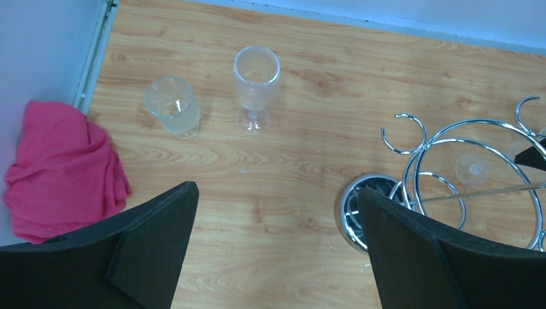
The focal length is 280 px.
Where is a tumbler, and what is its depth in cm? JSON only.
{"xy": [172, 106], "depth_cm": 47.6}
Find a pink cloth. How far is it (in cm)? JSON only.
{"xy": [61, 167], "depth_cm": 40.6}
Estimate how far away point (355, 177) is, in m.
0.519
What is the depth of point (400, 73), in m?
0.588
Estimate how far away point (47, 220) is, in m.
0.405
